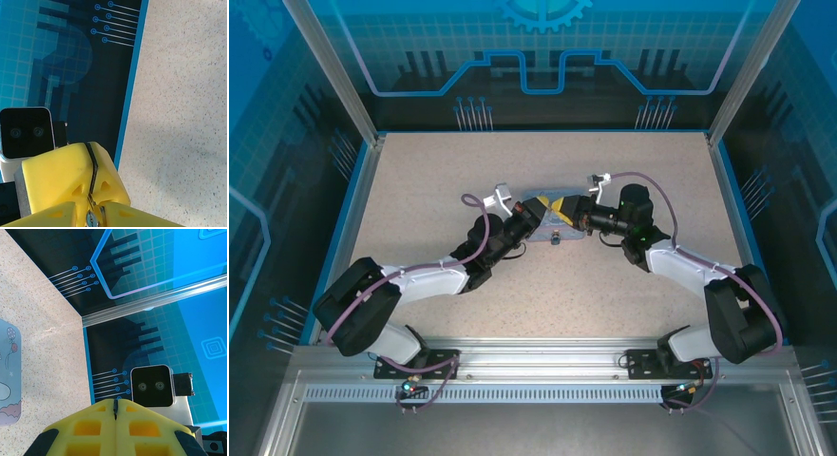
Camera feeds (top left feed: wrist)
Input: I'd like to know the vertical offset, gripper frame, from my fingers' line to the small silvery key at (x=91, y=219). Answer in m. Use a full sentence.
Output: In the gripper frame, the vertical correction needed to align with the small silvery key at (x=91, y=219) is 0.013 m down.
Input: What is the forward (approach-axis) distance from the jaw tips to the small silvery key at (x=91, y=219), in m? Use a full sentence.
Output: For the fingertips to be even with the small silvery key at (x=91, y=219), the arm must advance 0.008 m.
